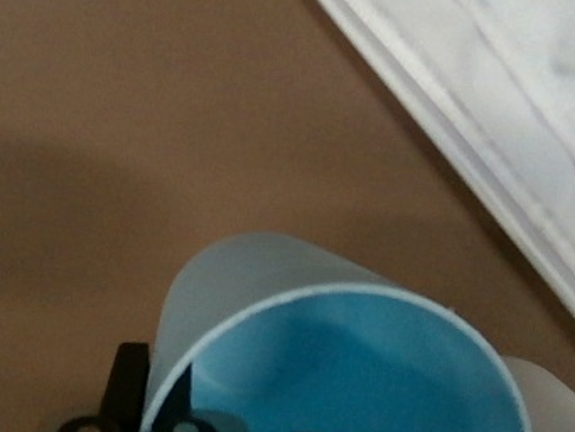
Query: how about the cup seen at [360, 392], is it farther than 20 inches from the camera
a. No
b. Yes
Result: a
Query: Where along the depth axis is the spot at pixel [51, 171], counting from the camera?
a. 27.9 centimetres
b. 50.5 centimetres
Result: a
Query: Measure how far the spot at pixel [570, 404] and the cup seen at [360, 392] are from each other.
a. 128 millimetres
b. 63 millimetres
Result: a
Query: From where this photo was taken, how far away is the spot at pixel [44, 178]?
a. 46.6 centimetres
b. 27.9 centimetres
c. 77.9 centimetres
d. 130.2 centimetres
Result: b
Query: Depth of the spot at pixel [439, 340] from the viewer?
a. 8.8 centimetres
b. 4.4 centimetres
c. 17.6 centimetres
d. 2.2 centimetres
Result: c
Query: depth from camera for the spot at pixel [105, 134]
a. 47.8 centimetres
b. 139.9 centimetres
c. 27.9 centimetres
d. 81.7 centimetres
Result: c
